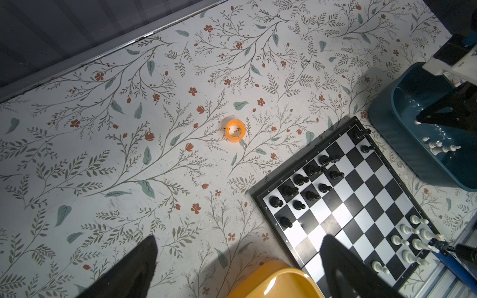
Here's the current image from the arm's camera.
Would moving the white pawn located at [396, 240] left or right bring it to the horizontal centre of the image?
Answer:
Left.
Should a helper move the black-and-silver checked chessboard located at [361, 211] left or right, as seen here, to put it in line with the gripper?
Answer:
Left.
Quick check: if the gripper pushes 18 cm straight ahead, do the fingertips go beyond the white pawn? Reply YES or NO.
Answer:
YES.
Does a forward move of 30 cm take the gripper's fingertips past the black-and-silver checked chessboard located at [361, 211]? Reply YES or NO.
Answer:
YES.
